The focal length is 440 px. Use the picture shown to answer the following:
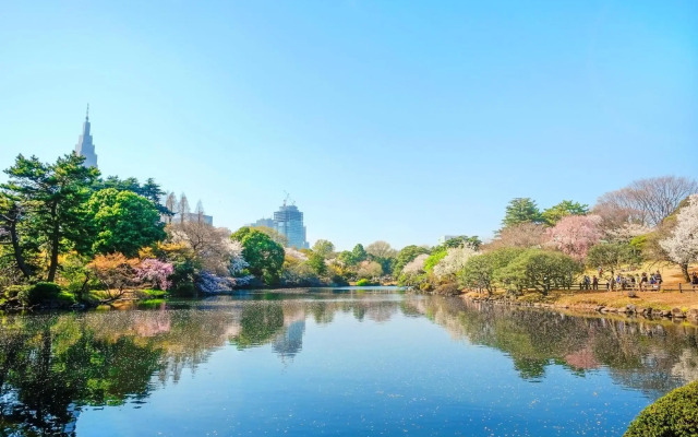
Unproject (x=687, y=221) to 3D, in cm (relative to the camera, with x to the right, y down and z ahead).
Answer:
(2696, 22, 3506)

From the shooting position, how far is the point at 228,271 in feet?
215

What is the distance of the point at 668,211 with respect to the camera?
221 feet

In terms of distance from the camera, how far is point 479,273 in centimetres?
5028

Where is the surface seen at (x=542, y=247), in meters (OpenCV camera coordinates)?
(25.62, 3.83, 58.28)

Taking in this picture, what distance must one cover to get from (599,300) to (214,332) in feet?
97.0

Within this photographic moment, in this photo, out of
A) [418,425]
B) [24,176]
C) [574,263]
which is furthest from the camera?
[574,263]

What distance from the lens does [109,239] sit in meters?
45.6

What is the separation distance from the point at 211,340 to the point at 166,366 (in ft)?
18.0

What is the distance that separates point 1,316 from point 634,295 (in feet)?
145

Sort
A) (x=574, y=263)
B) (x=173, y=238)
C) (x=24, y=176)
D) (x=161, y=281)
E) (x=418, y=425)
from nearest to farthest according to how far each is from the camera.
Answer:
(x=418, y=425), (x=24, y=176), (x=574, y=263), (x=161, y=281), (x=173, y=238)

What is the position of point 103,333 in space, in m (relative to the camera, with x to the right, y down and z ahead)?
(-12.02, 5.63, 21.53)

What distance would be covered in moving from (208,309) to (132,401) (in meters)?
24.7

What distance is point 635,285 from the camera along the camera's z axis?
38.2 meters

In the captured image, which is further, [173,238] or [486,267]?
[173,238]

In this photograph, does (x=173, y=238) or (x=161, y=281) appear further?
(x=173, y=238)

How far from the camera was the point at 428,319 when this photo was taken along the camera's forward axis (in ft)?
102

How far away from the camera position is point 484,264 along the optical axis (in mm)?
49375

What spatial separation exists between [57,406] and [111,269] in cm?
3104

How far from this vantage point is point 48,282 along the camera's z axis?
1315 inches

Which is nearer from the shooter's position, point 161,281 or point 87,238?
point 87,238

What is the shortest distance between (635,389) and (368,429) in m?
8.20

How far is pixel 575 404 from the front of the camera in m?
11.4
